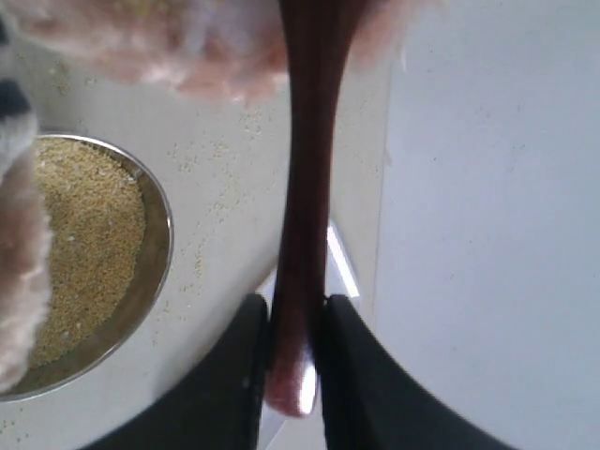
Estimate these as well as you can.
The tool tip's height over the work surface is 22 centimetres.
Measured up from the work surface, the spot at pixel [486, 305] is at 15 centimetres.
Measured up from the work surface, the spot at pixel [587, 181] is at 22 centimetres.
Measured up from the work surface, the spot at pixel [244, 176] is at 0 centimetres.
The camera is 29 centimetres above the work surface.
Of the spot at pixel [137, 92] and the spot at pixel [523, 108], the spot at pixel [523, 108] is higher.
